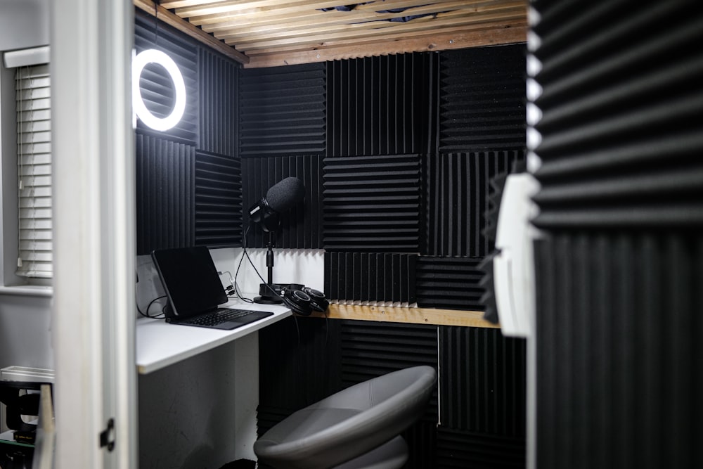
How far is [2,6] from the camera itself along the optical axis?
1968mm

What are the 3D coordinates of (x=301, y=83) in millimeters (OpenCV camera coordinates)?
(-318, -955, 2756)

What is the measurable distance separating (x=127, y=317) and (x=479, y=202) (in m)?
1.90

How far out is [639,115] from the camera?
660mm

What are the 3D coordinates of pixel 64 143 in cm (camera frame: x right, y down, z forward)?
(-71, -23, 108)

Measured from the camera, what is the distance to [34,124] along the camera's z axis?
2.09m

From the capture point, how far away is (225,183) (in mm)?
2740

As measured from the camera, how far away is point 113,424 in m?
1.15

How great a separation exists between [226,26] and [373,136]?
102 cm

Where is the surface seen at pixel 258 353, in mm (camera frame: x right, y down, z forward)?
(-610, 778, 2857)

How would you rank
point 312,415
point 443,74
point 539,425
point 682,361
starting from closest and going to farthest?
1. point 682,361
2. point 539,425
3. point 312,415
4. point 443,74

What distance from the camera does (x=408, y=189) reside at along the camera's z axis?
2.55m

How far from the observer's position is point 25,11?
1.97 meters

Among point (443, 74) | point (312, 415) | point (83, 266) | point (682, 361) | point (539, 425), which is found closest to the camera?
point (682, 361)

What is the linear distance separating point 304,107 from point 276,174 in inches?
18.1

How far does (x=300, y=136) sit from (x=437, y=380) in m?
1.70

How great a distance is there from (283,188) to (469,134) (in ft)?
3.62

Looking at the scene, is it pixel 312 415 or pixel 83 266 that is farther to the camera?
pixel 312 415

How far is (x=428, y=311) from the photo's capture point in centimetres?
252

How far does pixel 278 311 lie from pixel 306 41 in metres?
1.59

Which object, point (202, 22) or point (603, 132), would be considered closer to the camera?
point (603, 132)

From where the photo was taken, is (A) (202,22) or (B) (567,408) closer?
(B) (567,408)

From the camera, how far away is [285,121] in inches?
110
